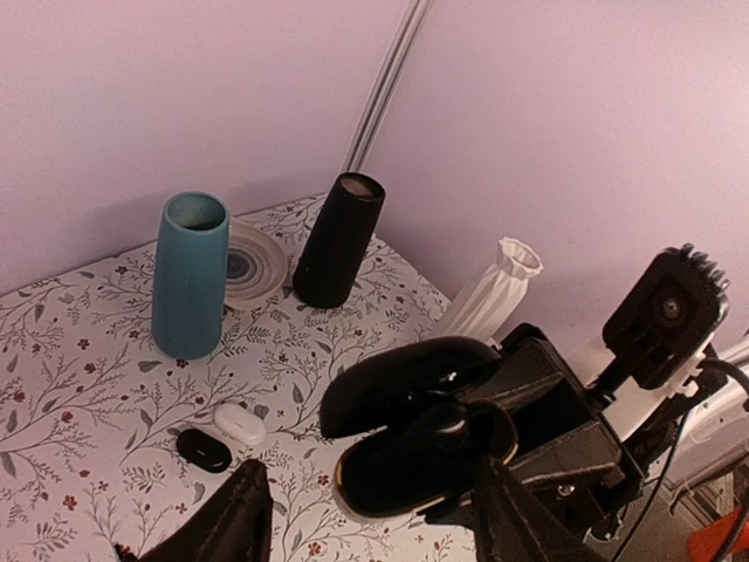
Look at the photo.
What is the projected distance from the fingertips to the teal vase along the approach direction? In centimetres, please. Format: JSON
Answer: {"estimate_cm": 28.3}
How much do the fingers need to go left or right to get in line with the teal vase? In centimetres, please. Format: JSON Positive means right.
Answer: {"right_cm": -17.8}
